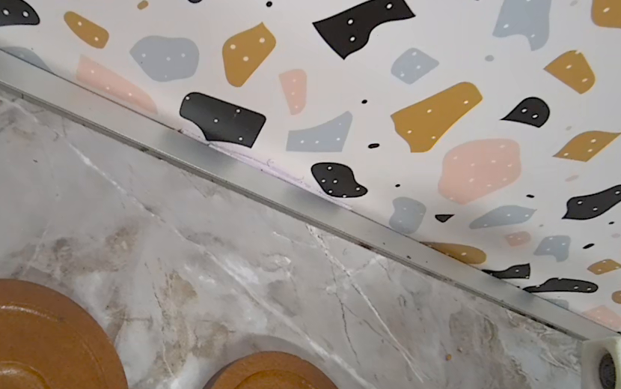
Operator: How far away from the viewer does the spot at (583, 90) sit? Round it. Tell me briefly.
Robot: About 0.34m from the camera.
Operator: Which has the larger distance to the camera, the spot at (515, 58) or the spot at (535, 200)? Tell me briefly.
Robot: The spot at (535, 200) is farther.
Operator: What's the distance to the spot at (60, 277) from the camera position? Round it. Tell me briefly.
Robot: Roughly 0.22m.
Operator: Does the camera see the spot at (4, 76) at a greater distance than the spot at (422, 69)?
Robot: no
Operator: Could you tell me how far apart the spot at (535, 200) and the spot at (60, 277) really are? Round it. Tell me briefly.
Robot: Around 0.34m, point to point.
Operator: Does the gap between the lens and the spot at (33, 10) exceed 0.7m?
Robot: no
